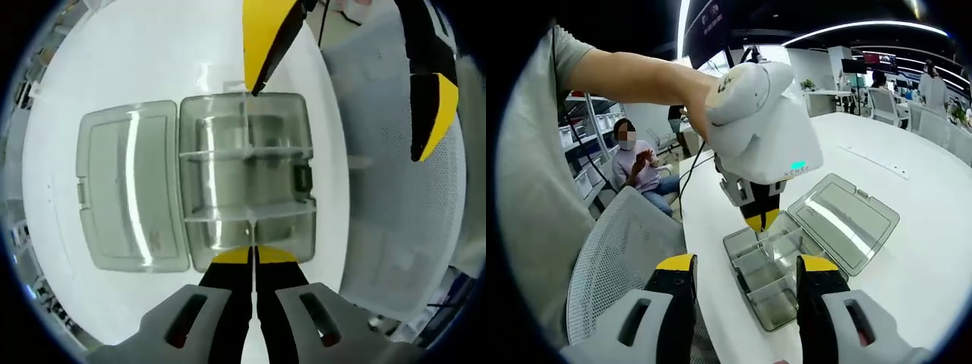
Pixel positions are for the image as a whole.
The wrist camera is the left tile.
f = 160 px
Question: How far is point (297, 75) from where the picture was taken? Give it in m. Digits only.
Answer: 0.185

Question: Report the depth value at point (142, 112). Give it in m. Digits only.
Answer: 0.124

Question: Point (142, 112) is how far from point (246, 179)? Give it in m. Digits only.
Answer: 0.131

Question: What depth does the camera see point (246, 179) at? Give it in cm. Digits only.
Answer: 17.7

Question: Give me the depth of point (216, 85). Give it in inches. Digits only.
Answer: 6.9

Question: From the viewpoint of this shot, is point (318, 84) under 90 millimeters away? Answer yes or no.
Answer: no

